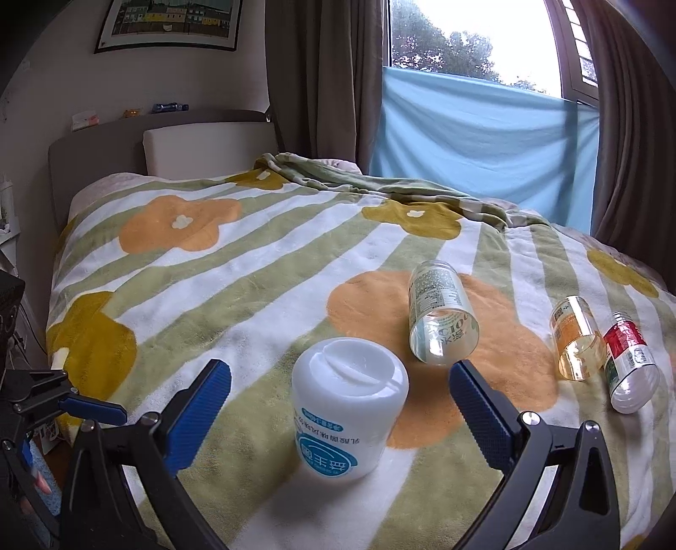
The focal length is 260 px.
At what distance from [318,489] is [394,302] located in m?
0.23

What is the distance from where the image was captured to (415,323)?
0.669 feet

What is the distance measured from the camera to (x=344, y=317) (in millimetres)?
278

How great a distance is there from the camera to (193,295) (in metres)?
0.29

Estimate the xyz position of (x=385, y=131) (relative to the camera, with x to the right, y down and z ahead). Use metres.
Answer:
(0.225, -0.749, 1.055)

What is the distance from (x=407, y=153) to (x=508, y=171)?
1.562ft

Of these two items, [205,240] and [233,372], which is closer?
[233,372]

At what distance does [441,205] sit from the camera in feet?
1.99

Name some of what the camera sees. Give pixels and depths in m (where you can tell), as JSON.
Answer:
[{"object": "white plastic cup", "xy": [350, 408], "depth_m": 0.105}, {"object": "striped blanket", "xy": [236, 296], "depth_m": 0.301}, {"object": "clear bottle", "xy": [440, 317]}]

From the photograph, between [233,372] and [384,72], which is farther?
[384,72]

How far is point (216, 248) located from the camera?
0.43 m

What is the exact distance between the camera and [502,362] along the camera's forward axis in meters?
0.20

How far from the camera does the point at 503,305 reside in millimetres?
289

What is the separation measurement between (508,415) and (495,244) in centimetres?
49.3

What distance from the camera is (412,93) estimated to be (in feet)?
2.95

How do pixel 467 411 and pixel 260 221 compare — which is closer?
pixel 467 411

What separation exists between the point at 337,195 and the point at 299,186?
152mm

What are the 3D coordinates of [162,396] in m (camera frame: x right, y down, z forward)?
(-0.148, 0.090, 0.168)
